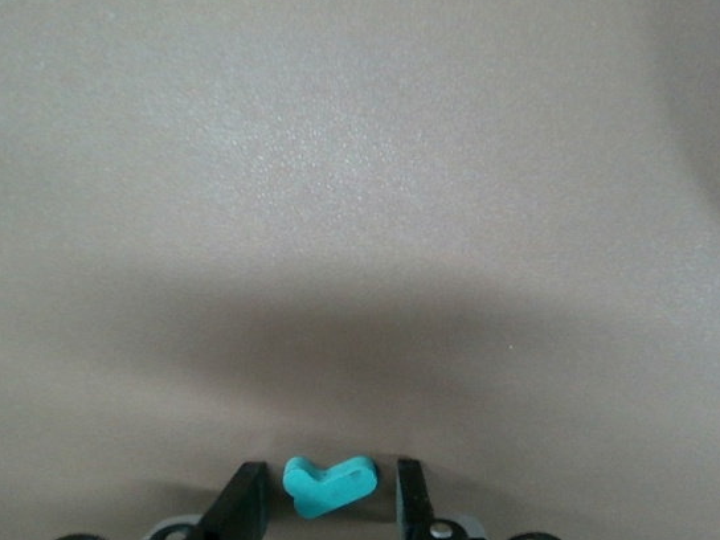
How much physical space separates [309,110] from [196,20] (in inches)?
1.53

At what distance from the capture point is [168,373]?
5.87 inches

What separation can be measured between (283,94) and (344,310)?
0.063 meters

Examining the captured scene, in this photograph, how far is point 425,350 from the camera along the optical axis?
150 millimetres

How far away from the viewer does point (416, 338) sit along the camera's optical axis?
150 millimetres

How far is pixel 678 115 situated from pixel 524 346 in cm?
7.9

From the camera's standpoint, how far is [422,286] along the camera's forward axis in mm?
149

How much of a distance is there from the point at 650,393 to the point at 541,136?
0.083 metres

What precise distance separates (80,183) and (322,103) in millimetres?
72

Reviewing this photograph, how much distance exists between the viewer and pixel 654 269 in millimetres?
149

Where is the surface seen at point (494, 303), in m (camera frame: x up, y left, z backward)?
(-0.010, -0.039, -0.149)

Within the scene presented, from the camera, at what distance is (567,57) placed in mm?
145

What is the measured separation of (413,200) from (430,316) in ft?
0.111

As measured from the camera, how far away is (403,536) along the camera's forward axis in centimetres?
12.6

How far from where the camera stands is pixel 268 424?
151 millimetres

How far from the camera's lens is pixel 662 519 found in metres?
0.155

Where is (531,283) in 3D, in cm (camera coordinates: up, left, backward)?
(-0.4, -5.0, -14.9)

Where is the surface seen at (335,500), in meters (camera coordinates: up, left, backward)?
(-0.067, 0.007, -0.145)
